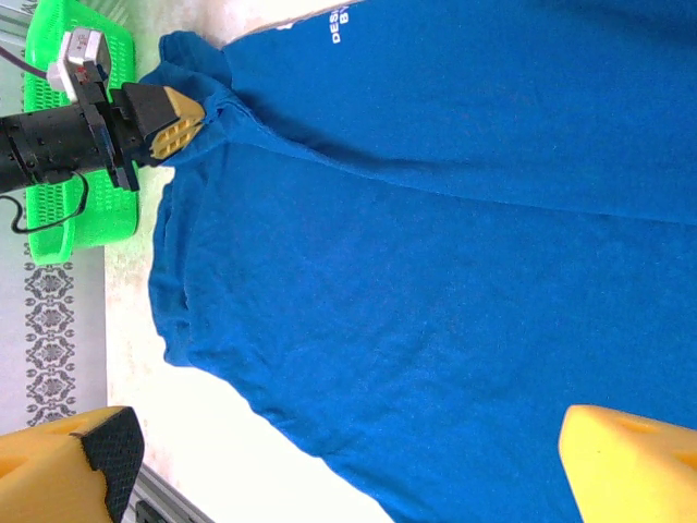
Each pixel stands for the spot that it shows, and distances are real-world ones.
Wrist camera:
Q1. Please give distance of point 457,179 from point 115,444. Tell me briefly.
A1. Straight line: 21.4 centimetres.

Q2. Please give distance of point 178,203 from point 515,26. Tell me briefly.
A2. Straight line: 37.7 centimetres.

Q3. Please give distance of point 113,50 from point 251,158. Tell me briefly.
A3. Straight line: 37.3 centimetres.

Q4. How much farther into the scene does point 113,50 lie than point 178,203? Tell me briefly.
A4. 11.6 centimetres behind.

